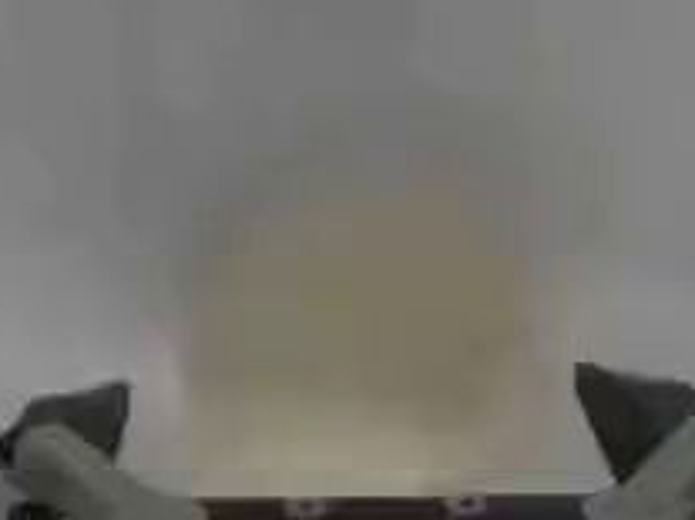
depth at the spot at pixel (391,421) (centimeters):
26
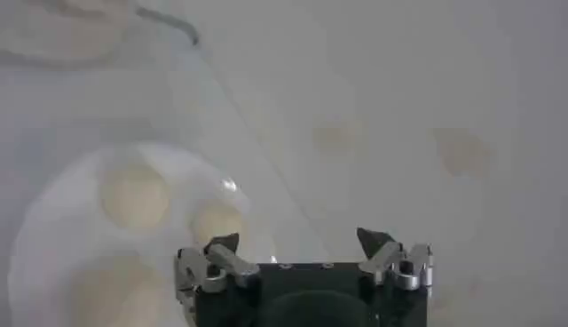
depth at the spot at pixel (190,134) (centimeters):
50
